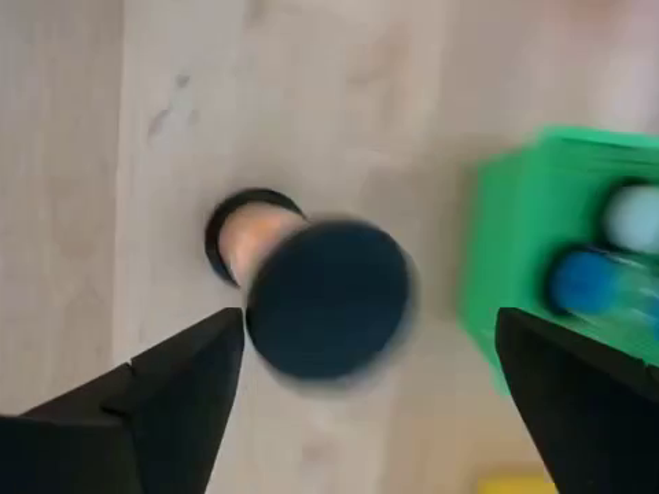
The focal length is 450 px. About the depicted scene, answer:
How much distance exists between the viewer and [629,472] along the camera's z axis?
0.218 feet

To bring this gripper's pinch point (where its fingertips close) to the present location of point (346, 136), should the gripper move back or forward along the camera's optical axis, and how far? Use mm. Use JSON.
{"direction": "forward", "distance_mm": 91}

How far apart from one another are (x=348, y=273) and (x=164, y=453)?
0.051m

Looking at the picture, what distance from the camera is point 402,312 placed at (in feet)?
0.354

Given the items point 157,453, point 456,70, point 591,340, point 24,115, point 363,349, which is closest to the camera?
point 157,453

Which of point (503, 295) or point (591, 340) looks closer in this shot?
point (591, 340)

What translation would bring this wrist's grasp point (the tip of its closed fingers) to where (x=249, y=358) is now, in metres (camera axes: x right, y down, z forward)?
(-0.047, 0.033, 0.099)

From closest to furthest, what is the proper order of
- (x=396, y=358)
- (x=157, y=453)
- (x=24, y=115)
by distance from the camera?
(x=157, y=453) < (x=24, y=115) < (x=396, y=358)

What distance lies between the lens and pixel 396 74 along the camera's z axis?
0.661 ft

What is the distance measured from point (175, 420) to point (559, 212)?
231mm

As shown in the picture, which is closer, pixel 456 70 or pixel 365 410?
pixel 456 70

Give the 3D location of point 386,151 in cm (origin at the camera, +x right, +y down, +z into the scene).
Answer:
(2.6, -4.4, 20.7)

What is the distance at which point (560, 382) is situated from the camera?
82mm

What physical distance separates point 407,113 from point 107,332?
0.164 metres

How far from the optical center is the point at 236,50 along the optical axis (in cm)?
18.1

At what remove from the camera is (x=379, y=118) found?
20.3 cm

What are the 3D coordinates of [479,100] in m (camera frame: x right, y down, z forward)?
(0.072, -0.070, 0.216)

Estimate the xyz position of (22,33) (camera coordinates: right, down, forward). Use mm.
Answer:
(-110, -77, 159)

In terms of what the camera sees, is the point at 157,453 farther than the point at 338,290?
No

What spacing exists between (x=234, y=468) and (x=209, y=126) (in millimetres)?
161

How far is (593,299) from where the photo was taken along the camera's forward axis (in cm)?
23.1

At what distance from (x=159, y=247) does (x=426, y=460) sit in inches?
7.27

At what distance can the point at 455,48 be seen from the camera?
20.7 cm

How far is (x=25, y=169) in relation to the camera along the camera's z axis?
168 millimetres

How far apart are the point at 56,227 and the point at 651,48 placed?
30.2 centimetres

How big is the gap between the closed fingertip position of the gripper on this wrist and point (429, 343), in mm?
136

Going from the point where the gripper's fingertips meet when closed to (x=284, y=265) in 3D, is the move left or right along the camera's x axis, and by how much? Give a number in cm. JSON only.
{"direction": "left", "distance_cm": 1.9}
